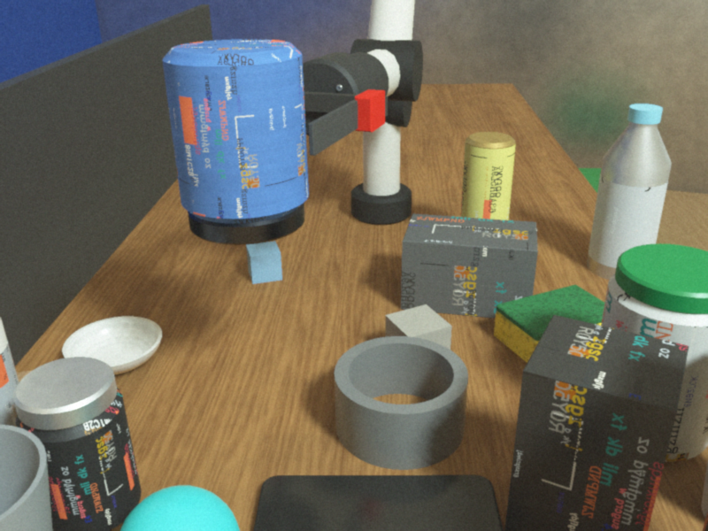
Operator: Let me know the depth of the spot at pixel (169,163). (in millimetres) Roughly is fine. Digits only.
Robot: 1325
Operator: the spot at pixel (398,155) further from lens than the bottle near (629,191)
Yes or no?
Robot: Yes.
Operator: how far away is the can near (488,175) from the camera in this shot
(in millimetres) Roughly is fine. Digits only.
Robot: 721
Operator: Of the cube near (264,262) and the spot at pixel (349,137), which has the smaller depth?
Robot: cube near (264,262)
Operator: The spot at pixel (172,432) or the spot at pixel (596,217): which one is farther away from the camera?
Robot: spot at pixel (596,217)
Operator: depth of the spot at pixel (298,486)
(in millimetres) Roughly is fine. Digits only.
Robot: 447
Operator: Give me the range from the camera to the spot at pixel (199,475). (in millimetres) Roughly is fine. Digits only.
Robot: 468
